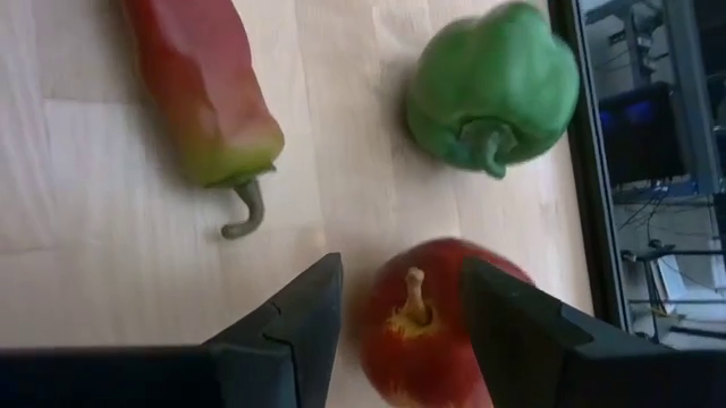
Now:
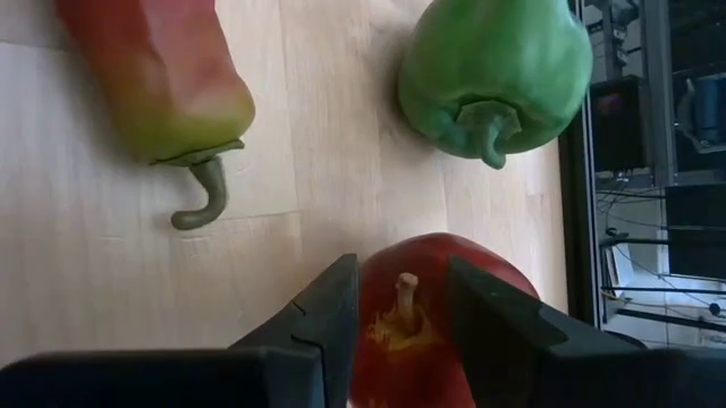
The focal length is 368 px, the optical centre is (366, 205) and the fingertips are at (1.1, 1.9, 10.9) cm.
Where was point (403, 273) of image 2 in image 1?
[410, 268]
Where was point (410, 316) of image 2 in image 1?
[420, 308]
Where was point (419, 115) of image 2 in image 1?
[426, 136]
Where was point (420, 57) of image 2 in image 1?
[422, 86]
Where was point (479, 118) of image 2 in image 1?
[478, 135]
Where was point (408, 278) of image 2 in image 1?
[415, 272]
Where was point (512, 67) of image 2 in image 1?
[501, 89]
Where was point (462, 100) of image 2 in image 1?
[461, 121]
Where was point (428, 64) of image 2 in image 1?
[429, 92]
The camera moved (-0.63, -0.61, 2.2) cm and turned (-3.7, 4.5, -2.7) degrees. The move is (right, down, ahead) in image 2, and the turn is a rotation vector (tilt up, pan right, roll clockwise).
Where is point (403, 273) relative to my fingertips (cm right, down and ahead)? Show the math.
Same point in image 1: (410, 268)
Lens distortion: small
Without the rotation = (410, 268) rotated by (3.7, -4.5, 2.7) degrees = (378, 245)
Shift in y = 245 - 273 = -28 px
Pixels from centre = 245 - 205 = 40 px
Depth = (focal length * move down - pixels from centre * move ahead) / shift = (368 * (-0.61) - 40 * 2.2) / (-28) = (-224.48 - 88) / (-28) = -312.48 / (-28) = 11.2 cm
Right of the camera = (x - centre x) * depth / focal length = (403 - 366) * 11.2 / 368 = 1.1 cm
Down from the camera = (y - centre y) * depth / focal length = (273 - 205) * 11.2 / 368 = 2.1 cm
Offset = (right, down, depth) - fingertips = (1.1, 2.1, 11.2) - (1.1, 1.9, 10.9) = (0.0, 0.2, 0.3) cm
Would closing now pinch that exact spot? yes
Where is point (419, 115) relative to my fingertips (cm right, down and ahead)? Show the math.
Same point in image 1: (426, 136)
Lens distortion: small
Without the rotation = (426, 136) rotated by (3.7, -4.5, 2.7) degrees = (401, 114)
Shift in x = 401 - 419 = -18 px
Pixels from centre = 401 - 366 = 35 px
Depth = (focal length * move right - pixels from centre * move ahead) / shift = (368 * (-0.63) - 35 * 2.2) / (-18) = (-231.84 - 77) / (-18) = -308.84 / (-18) = 17.2 cm
Right of the camera = (x - centre x) * depth / focal length = (419 - 366) * 17.2 / 368 = 2.5 cm
Down from the camera = (y - centre y) * depth / focal length = (115 - 205) * 17.2 / 368 = -4.2 cm
Offset = (right, down, depth) - fingertips = (2.5, -4.2, 17.2) - (1.1, 1.9, 10.9) = (1.4, -6.1, 6.3) cm
Would closing now pinch that exact spot? no
